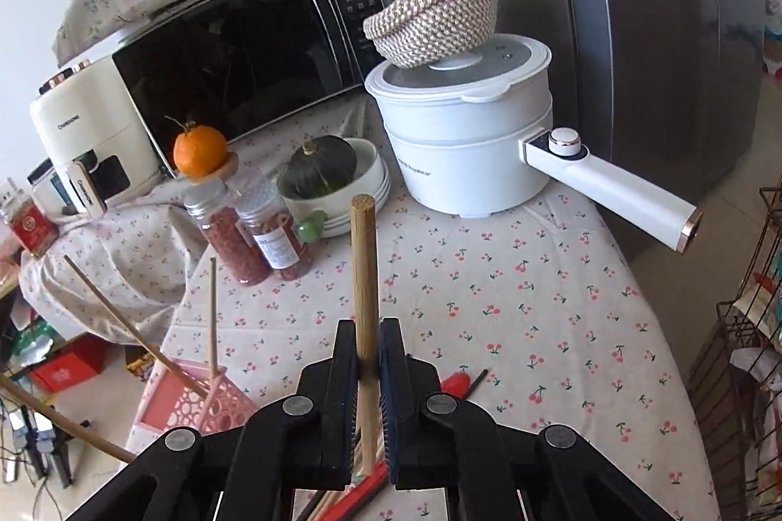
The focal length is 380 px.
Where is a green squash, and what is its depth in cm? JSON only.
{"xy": [321, 167], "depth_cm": 49.8}
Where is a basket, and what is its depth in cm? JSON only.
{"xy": [445, 16], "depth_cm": 35.6}
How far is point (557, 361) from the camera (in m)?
0.305
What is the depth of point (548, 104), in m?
0.405
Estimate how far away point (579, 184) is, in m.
0.338
